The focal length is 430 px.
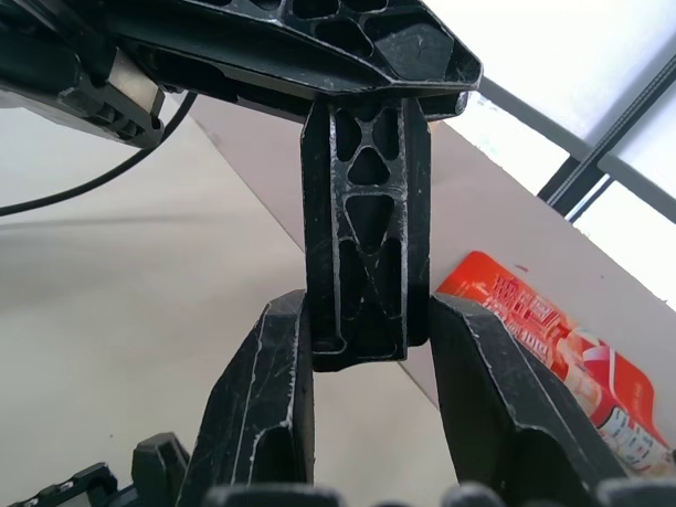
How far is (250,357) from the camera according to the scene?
0.069 metres

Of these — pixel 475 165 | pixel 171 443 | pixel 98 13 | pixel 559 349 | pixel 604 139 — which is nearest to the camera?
pixel 98 13

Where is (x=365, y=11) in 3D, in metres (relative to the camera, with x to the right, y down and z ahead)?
(0.005, -0.047, 0.083)

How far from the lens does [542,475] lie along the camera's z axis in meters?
0.058

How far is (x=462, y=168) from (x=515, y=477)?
0.549m

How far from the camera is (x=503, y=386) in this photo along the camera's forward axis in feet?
0.207

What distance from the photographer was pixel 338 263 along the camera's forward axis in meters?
0.091

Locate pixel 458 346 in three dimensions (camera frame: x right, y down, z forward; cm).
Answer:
(2.2, 1.7, 7.7)

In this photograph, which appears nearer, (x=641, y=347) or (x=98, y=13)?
(x=98, y=13)

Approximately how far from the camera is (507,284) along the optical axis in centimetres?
40.0

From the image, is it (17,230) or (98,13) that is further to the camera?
(17,230)

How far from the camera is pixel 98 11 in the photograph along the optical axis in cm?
8.2

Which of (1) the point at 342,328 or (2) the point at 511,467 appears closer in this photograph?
(2) the point at 511,467

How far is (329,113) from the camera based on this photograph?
0.284 ft

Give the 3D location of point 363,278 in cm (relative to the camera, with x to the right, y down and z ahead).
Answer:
(0.5, 0.5, 9.1)

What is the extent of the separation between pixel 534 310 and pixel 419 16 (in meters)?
0.351

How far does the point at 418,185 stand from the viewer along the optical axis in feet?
0.300

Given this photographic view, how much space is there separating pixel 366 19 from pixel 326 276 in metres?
0.052

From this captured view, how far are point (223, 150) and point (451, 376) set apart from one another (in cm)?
37.9

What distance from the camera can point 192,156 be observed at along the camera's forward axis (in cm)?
39.2

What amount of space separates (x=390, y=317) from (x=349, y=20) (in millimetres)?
60

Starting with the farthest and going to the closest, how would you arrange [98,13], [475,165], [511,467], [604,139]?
1. [604,139]
2. [475,165]
3. [98,13]
4. [511,467]
